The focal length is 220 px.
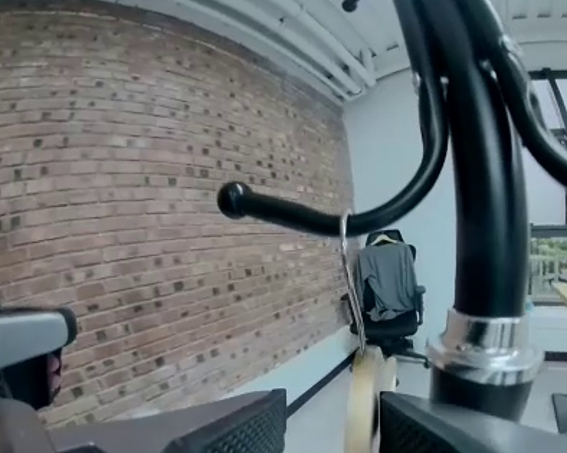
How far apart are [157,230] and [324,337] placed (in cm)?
136.1

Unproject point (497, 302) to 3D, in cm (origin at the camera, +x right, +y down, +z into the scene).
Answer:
(7.7, 2.4, 5.2)

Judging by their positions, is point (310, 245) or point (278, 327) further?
point (310, 245)

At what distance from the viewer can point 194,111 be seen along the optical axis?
1122mm

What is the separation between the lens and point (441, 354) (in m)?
0.06

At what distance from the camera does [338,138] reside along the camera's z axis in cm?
205.0

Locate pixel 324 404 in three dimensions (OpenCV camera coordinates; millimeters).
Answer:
(251, 1293, 1227)

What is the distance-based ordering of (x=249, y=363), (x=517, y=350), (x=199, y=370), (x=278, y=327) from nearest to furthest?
(x=517, y=350) → (x=199, y=370) → (x=249, y=363) → (x=278, y=327)

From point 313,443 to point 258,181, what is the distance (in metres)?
1.65

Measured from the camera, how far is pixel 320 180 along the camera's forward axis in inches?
68.90

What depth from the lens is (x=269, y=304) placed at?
1260mm

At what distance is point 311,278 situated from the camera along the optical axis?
1.53 meters

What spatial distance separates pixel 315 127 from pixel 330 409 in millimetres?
2224

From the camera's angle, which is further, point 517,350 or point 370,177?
point 370,177

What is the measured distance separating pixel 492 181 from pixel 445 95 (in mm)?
47

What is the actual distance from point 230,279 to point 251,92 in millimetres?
1162

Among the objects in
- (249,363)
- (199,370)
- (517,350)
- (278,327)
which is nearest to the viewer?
(517,350)

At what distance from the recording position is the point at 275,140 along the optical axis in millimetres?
1478

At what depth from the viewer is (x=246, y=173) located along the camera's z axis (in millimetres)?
1290

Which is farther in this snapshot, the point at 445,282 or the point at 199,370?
the point at 445,282

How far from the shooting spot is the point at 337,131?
80.52 inches

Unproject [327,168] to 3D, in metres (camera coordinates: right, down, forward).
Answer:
(0.356, -0.495, 1.840)

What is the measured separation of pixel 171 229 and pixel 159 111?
0.57m
